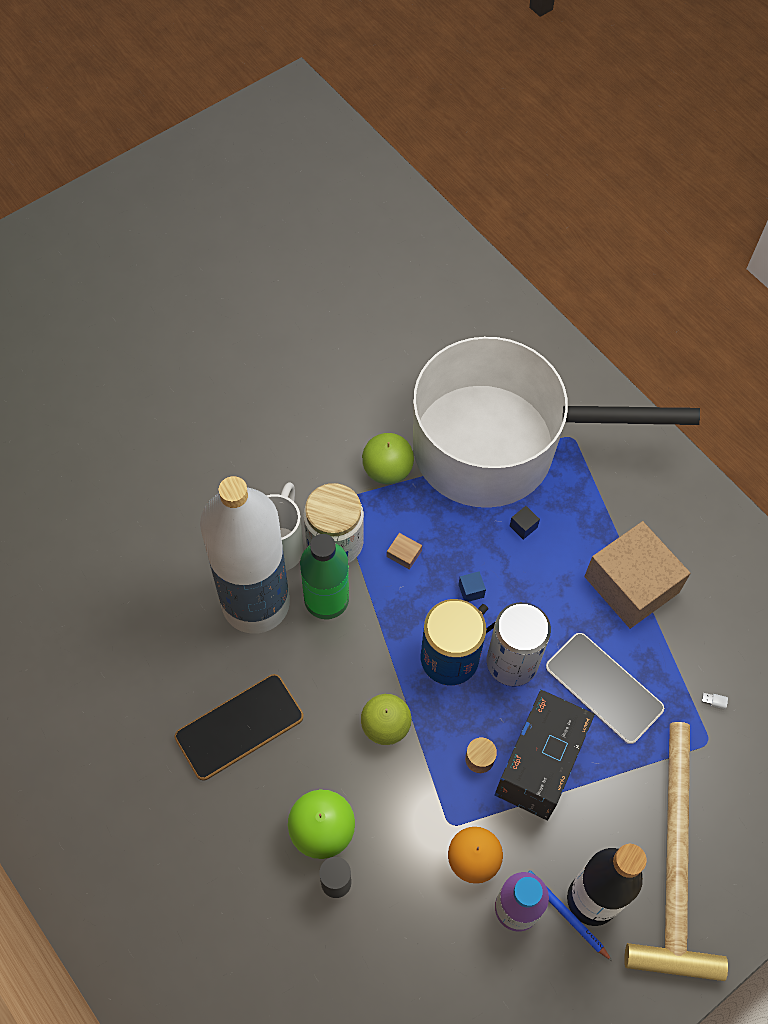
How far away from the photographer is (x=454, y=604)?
147.6cm

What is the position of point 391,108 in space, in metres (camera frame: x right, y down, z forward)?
(0.017, -0.930, 2.848)

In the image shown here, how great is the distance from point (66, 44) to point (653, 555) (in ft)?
6.890

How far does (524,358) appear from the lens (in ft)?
5.442

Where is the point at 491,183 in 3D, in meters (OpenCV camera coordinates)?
(0.239, -0.732, 2.751)

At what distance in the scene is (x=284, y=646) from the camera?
5.142ft

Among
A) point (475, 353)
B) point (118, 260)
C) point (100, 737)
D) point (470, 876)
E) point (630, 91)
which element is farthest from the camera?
point (630, 91)

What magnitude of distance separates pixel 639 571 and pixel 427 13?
1.940 metres

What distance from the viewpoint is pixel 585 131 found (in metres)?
2.825

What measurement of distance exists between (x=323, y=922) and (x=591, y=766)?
37.0 cm

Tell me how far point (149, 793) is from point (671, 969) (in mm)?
634

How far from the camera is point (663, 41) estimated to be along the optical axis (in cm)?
295.8

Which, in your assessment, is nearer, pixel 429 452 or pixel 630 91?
pixel 429 452

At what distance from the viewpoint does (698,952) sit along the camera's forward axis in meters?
1.407

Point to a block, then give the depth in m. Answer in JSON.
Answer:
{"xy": [404, 551], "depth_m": 1.607}

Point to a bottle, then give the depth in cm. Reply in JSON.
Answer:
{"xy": [607, 884], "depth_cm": 127.6}

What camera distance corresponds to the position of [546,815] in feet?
4.769

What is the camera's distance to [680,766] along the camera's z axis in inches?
58.16

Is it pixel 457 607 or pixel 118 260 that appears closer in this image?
pixel 457 607
